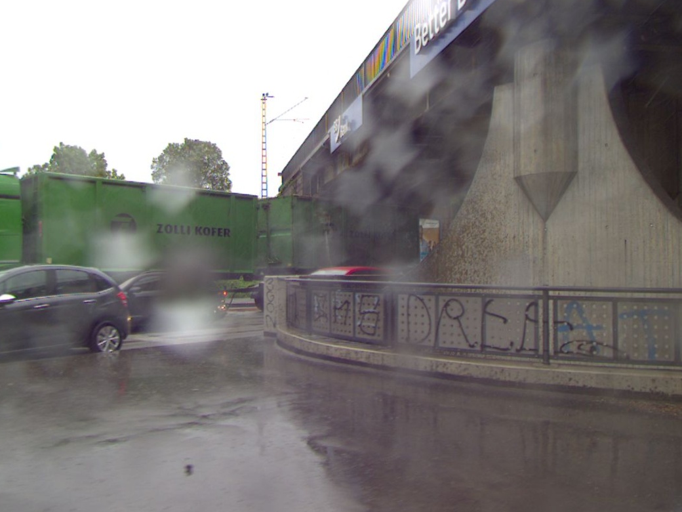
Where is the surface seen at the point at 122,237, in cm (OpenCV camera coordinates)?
(-600, -48, 1721)

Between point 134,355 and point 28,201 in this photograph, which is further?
point 28,201

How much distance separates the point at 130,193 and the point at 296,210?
6.38 meters

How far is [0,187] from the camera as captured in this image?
14828 millimetres

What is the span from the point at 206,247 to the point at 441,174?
1703 centimetres

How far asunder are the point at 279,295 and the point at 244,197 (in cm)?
962

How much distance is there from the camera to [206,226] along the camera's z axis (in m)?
19.2

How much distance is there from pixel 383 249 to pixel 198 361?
30.4 feet

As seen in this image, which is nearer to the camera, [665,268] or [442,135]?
[665,268]

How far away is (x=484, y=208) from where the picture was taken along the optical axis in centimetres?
1146

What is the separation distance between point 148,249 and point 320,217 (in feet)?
22.9

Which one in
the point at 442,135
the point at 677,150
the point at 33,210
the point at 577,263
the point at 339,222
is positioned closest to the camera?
the point at 577,263

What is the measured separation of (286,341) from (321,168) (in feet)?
76.9

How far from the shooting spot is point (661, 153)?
45.0ft

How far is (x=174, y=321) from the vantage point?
51.7 ft

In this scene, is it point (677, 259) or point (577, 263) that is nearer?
point (677, 259)

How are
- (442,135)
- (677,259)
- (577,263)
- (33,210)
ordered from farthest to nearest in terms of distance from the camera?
(442,135) > (33,210) > (577,263) > (677,259)

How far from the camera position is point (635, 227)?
985 cm

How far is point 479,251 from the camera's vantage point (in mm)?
11534

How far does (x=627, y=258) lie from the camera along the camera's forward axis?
9.96m

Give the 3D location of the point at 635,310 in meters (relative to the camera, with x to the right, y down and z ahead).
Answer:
(2.89, 0.51, 6.79)

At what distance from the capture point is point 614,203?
1006 cm

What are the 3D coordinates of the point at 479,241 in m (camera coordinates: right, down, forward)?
(2.37, -0.25, 11.60)
